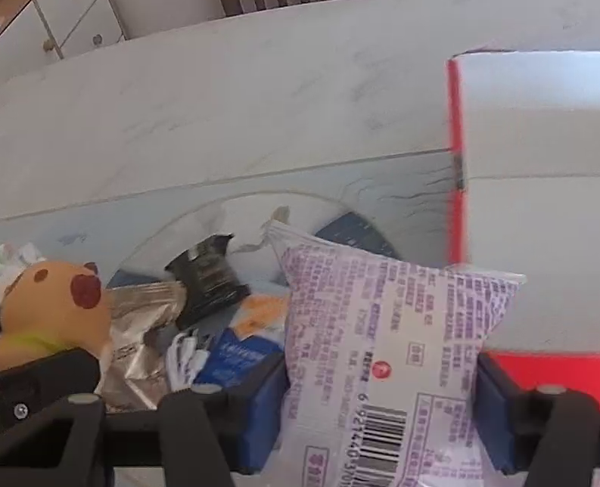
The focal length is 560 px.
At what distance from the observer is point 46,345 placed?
0.18m

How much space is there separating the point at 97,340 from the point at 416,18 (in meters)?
0.52

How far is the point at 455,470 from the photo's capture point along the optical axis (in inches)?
4.55

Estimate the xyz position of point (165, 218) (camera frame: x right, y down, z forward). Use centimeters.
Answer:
(-11.4, -2.1, 46.9)

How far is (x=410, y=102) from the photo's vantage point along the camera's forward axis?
489mm

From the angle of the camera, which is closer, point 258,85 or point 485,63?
point 485,63

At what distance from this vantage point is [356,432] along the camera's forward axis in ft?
0.40

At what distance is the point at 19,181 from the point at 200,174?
237 mm

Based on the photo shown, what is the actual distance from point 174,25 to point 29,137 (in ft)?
2.80

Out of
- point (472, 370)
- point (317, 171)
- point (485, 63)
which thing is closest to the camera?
point (472, 370)

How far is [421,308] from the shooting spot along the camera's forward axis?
134 millimetres

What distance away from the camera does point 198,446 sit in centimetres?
7.8

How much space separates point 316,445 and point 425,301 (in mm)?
44

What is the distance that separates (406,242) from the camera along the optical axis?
39.2 centimetres

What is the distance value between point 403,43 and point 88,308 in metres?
0.46

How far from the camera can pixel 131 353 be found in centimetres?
34.6

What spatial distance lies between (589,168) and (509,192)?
6.5 cm

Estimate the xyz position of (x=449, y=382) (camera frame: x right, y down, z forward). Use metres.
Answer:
(0.033, 0.032, 0.123)

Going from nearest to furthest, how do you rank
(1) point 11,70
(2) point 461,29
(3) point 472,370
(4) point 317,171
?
(3) point 472,370
(4) point 317,171
(2) point 461,29
(1) point 11,70

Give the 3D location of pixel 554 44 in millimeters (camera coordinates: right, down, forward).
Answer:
(251, -203, 502)

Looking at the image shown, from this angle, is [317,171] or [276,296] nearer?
[276,296]

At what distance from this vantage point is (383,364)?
4.99 inches

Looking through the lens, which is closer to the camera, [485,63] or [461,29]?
[485,63]
